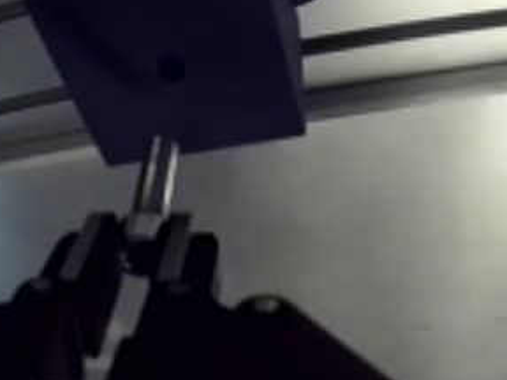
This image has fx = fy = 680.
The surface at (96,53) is 69 mm above the tabletop.
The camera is 248 mm above the tabletop.
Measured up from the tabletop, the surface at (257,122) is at 67 mm.
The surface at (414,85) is 0 mm above the tabletop.
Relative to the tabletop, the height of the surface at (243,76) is 68 mm.
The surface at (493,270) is 0 mm above the tabletop.
